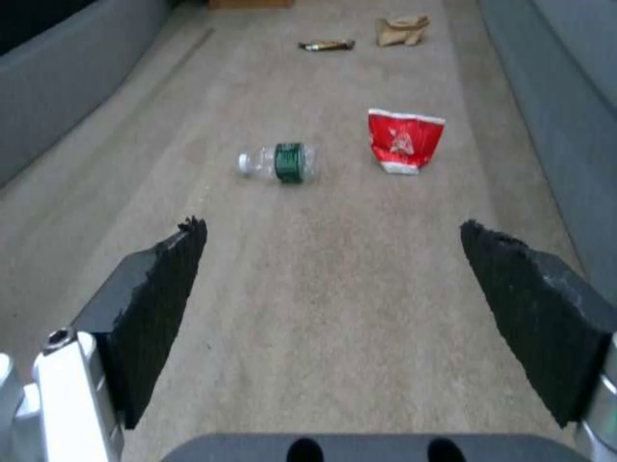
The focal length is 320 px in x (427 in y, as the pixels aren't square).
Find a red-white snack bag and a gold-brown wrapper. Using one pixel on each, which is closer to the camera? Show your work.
Red-white snack bag: pixel (404, 140), depth ≈ 67.0 cm
Gold-brown wrapper: pixel (327, 45), depth ≈ 111.5 cm
Compare the depths: 67.0 < 111.5
Closer to the camera: red-white snack bag
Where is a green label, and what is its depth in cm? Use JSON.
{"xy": [281, 162], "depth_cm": 66.1}
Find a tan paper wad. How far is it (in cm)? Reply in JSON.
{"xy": [401, 29], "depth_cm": 108.8}
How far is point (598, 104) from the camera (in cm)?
48.8
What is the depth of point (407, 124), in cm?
65.9
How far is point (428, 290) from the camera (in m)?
0.514
